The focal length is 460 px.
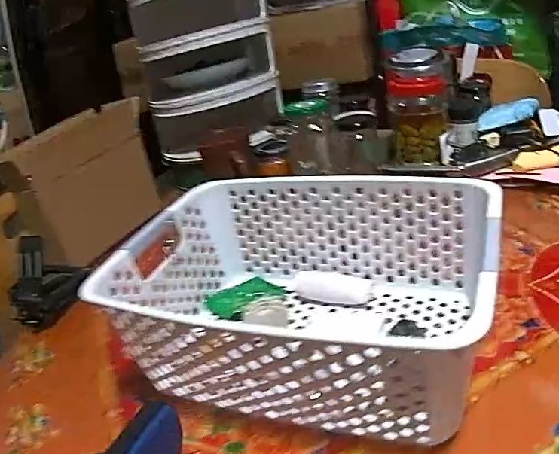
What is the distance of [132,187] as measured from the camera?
2.413ft

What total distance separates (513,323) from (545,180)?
28.8 centimetres

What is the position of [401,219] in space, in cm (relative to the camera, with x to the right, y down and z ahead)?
(11.3, -0.8, 42.0)

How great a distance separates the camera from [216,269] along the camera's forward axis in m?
0.51

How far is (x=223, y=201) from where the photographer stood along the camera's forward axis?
496 millimetres

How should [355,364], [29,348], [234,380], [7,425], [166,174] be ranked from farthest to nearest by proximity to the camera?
[166,174]
[29,348]
[7,425]
[234,380]
[355,364]

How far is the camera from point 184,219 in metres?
0.47

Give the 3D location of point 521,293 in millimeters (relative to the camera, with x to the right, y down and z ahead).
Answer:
(240, 64, 413)

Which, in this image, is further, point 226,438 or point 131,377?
point 131,377

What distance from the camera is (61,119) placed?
3.720 feet

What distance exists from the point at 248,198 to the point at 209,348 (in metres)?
0.22

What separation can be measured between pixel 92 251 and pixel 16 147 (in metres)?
0.21

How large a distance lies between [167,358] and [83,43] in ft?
3.97

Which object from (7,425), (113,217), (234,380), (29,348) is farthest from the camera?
(113,217)

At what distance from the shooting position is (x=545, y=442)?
10.43 inches

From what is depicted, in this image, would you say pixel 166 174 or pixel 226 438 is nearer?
pixel 226 438

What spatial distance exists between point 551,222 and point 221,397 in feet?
1.46

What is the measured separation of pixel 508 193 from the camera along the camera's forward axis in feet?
1.96

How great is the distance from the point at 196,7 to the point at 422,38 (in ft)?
2.09

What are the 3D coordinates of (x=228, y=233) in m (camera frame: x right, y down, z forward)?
(-0.056, 0.006, 0.509)

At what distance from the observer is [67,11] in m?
1.14

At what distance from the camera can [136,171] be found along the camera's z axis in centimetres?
73.6

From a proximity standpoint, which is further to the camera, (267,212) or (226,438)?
(267,212)
